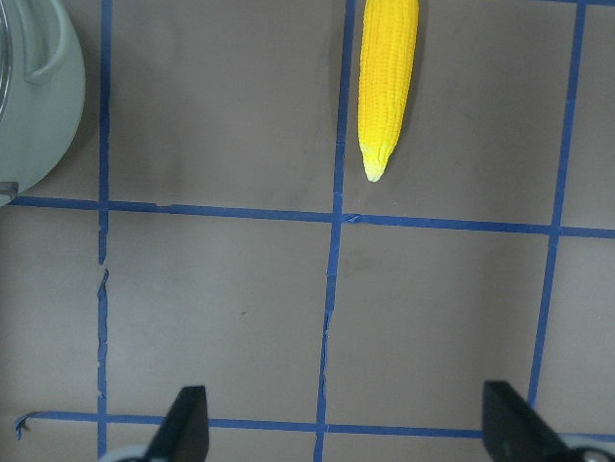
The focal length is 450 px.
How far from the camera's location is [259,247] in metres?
0.483

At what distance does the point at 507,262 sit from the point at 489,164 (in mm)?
108

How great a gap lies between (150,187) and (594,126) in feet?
1.532

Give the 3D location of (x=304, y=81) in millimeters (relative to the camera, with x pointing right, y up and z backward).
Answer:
(-3, 152, -460)

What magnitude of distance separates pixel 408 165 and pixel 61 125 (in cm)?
33.4

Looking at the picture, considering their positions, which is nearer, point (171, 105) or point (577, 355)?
point (171, 105)

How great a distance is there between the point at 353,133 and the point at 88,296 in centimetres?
33.1

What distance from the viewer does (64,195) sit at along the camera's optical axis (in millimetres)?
471

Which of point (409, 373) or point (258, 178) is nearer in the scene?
point (258, 178)

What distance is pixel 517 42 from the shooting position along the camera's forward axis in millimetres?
459

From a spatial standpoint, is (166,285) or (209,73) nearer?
(209,73)

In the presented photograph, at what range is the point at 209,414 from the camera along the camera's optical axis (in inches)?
20.01

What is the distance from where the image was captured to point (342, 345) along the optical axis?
1.641ft

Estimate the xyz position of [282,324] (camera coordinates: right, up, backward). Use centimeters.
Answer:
(-2.7, -10.2, -49.5)

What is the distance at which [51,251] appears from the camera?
0.479 meters

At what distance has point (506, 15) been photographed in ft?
1.493

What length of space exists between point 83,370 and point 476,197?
0.466 m

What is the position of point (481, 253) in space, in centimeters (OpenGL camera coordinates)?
(18.8, -2.4, -48.9)

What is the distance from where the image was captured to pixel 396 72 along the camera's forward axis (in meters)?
0.421

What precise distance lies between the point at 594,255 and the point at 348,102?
0.315m

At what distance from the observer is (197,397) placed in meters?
0.137
